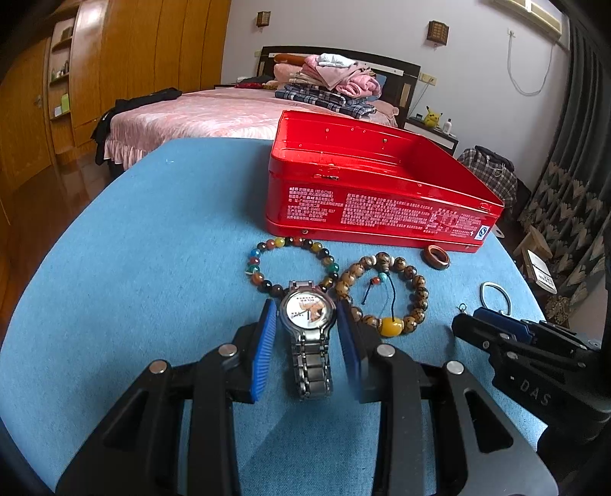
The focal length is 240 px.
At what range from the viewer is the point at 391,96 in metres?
1.797

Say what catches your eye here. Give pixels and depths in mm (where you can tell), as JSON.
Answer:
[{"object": "bed", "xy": [214, 111], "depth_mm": 797}, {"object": "multicolour bead bracelet", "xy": [292, 267]}, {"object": "blue cloth-covered table", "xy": [153, 248], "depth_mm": 164}, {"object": "steel wristwatch", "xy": [308, 332], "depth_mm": 111}, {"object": "yellow bead", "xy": [392, 327], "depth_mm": 135}, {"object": "silver bangle", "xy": [495, 298]}]

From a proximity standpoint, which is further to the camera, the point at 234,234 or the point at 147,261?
the point at 234,234

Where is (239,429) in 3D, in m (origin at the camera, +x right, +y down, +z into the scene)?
(-0.033, 0.088, 0.087)

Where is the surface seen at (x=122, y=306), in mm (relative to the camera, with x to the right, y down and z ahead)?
(-127, 39, 121)

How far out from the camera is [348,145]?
0.356 metres

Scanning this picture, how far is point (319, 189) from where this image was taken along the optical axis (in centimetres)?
16.7

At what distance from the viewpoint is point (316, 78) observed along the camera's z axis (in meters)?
1.112

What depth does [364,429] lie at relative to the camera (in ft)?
0.308

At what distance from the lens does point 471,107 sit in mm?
1474

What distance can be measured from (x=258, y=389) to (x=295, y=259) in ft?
0.395

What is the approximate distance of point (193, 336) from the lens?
0.120m

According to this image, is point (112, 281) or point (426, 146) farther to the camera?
point (426, 146)

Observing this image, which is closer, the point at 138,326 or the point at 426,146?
the point at 138,326

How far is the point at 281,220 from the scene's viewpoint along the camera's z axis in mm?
185

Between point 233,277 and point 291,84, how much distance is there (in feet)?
5.031

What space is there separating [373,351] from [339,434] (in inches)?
2.38

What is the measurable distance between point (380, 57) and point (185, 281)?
8.409 ft
